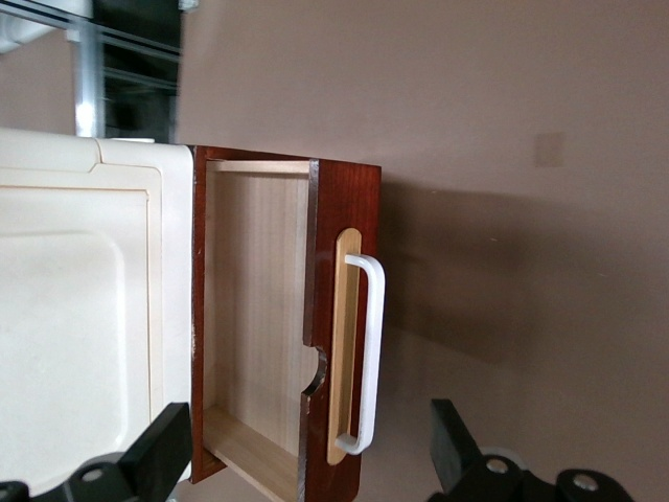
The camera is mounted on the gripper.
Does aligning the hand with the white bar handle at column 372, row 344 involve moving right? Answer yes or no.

yes

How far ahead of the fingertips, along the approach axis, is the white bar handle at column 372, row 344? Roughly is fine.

About 15 centimeters, forward only.

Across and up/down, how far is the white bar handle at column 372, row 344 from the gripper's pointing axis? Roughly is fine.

Move the gripper 4 centimeters to the right and 4 centimeters down.

